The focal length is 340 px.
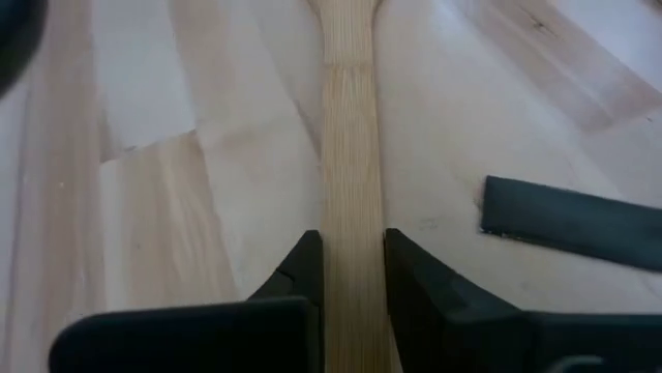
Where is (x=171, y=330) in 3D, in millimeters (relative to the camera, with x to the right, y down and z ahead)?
(-17, 15, 35)

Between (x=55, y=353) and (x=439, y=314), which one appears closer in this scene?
(x=55, y=353)

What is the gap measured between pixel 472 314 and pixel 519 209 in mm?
70

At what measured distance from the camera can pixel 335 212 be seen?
9.4 cm

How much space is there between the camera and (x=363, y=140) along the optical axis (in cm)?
10.1

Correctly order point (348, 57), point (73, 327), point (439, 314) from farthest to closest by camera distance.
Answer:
point (348, 57), point (439, 314), point (73, 327)

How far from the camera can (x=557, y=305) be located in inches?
4.33

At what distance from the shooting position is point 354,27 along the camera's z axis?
0.368 feet

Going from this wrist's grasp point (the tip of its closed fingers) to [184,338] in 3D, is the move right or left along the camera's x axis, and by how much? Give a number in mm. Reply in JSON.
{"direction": "left", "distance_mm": 26}

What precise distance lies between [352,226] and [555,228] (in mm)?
77

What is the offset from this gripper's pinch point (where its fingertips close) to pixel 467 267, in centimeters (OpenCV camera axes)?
(3.6, 0.8, 0.6)

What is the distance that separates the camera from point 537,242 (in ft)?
0.38

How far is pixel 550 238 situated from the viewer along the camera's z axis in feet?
0.38

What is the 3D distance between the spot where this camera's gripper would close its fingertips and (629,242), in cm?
9.1

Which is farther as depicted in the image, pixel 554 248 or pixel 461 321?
pixel 554 248

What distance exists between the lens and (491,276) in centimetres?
11.4

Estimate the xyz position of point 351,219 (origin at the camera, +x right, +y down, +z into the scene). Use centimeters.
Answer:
(0.5, 0.8, 9.3)

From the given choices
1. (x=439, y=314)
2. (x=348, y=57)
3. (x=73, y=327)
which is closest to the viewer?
(x=73, y=327)

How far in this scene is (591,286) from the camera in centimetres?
11.1

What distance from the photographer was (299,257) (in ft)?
0.27

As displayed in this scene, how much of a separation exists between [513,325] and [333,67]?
0.09m

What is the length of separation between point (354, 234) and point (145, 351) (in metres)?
0.06

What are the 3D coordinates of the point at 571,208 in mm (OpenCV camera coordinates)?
(84, 7, 116)

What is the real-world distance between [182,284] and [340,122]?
79 mm

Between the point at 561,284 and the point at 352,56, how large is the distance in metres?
0.10

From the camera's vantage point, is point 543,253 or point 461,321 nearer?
point 461,321
